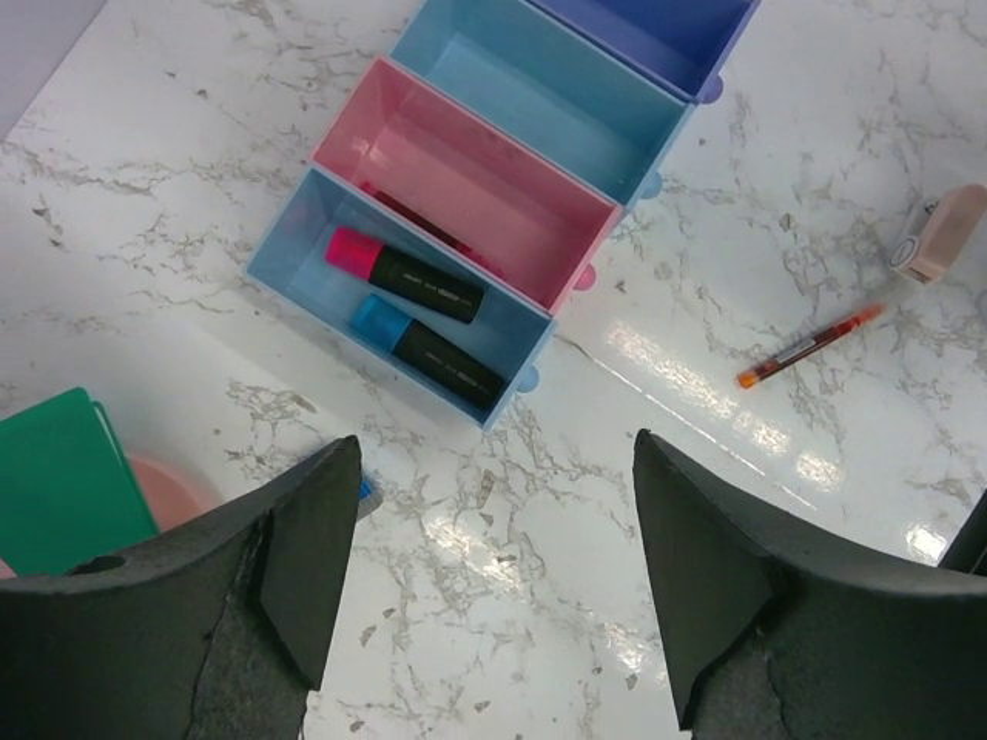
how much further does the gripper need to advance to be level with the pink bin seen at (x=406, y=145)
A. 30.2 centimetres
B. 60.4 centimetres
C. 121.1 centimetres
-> A
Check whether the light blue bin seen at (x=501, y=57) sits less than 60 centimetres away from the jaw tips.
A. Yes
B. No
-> A
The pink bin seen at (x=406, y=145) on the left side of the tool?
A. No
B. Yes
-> B
